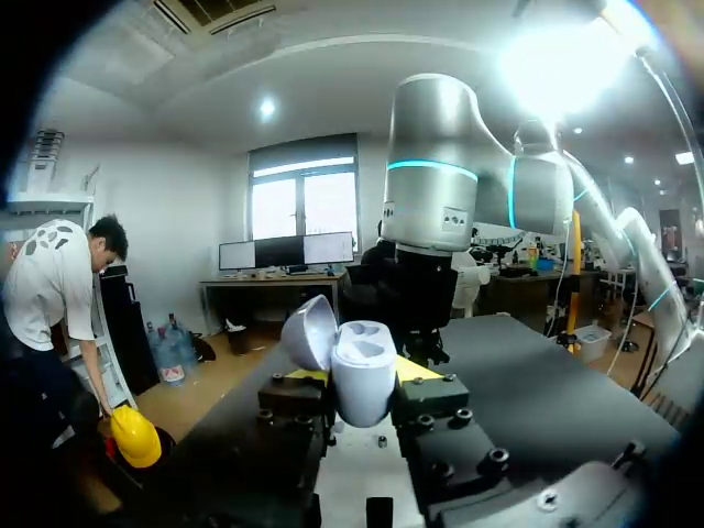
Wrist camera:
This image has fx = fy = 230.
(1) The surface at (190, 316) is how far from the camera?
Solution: 2.085 meters
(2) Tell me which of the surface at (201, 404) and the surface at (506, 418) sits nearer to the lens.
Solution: The surface at (506, 418)
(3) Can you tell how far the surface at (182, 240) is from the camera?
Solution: 2.008 meters
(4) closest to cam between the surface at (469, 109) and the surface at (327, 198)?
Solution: The surface at (469, 109)
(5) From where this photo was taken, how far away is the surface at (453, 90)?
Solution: 0.163 meters
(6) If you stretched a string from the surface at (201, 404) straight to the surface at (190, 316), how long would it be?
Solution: 1.364 meters
